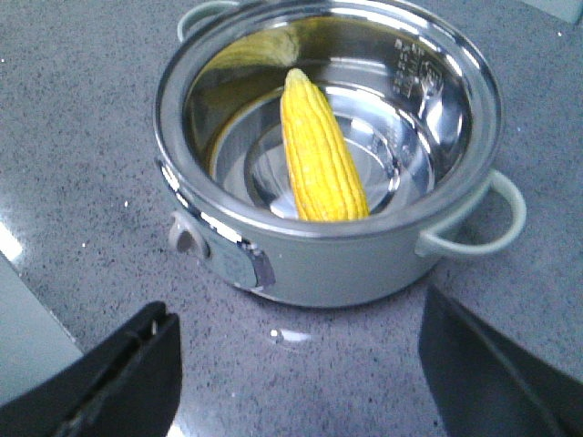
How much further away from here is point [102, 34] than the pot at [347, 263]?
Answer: The depth of point [102, 34] exceeds that of the pot at [347, 263] by 11.1 inches.
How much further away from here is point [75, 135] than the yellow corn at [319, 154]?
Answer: The depth of point [75, 135] exceeds that of the yellow corn at [319, 154] by 5.5 inches.
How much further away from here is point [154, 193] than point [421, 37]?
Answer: The depth of point [154, 193] exceeds that of point [421, 37] by 3.1 inches.
